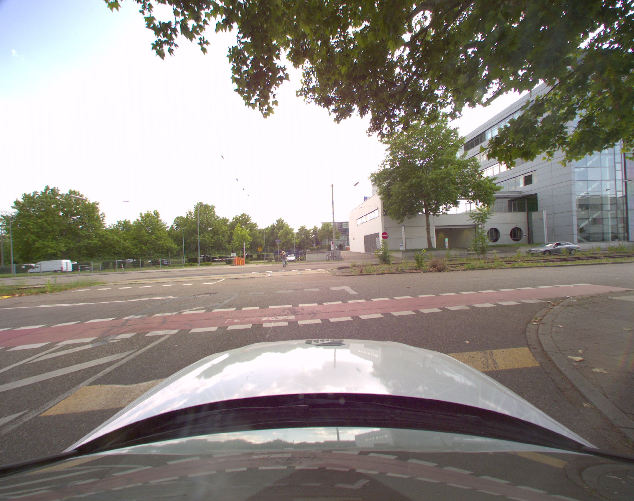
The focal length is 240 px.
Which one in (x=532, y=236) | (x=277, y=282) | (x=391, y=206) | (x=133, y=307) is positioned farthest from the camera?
(x=532, y=236)

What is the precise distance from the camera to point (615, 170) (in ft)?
110

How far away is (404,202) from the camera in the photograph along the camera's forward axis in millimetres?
27806

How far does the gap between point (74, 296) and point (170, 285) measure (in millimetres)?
3524

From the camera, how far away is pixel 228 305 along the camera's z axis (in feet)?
22.3

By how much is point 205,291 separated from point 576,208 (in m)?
46.6

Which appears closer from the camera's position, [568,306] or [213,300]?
[568,306]

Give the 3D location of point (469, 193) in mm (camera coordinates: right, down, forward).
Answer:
(18518, -6813, 29611)

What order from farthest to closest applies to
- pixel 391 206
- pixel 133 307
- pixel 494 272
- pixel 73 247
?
1. pixel 73 247
2. pixel 391 206
3. pixel 494 272
4. pixel 133 307

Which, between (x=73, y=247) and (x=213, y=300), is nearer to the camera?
(x=213, y=300)

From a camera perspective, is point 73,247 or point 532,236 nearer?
point 532,236

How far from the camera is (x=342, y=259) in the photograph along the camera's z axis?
30315 millimetres

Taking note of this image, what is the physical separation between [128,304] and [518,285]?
43.3 ft

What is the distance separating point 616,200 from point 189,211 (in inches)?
3415

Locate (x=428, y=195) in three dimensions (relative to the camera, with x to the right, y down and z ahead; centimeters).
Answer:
(1339, -670, 2979)

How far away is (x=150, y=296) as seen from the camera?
30.4ft

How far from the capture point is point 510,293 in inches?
270

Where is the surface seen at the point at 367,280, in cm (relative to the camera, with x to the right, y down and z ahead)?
(207, 142, 1066)

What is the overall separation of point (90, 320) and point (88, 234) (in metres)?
56.4

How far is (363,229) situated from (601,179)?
34445mm

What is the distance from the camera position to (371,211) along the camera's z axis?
137 feet

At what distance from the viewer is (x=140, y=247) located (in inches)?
2321

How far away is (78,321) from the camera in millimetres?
5888
